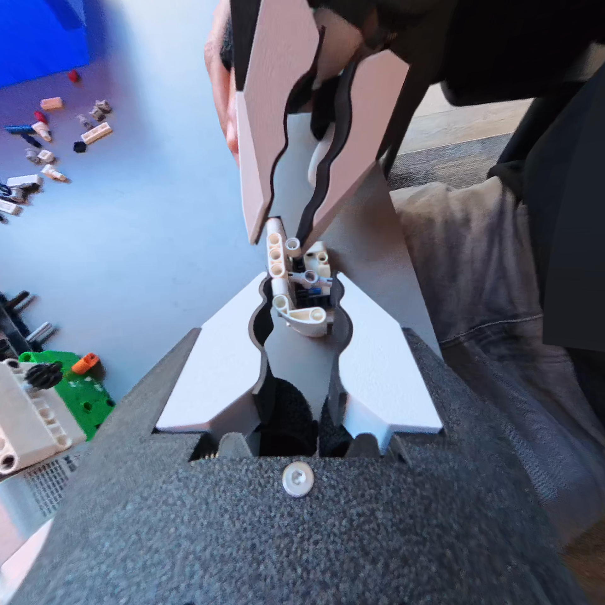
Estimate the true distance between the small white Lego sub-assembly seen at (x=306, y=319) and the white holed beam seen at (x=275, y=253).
about 0.037 metres

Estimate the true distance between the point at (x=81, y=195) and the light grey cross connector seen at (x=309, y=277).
about 0.206 metres

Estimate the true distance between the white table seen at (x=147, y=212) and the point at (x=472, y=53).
about 0.311 metres

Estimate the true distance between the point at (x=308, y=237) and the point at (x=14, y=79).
about 0.330 metres

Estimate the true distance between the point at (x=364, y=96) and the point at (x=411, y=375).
about 0.122 metres

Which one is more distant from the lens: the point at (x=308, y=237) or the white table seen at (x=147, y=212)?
the white table seen at (x=147, y=212)

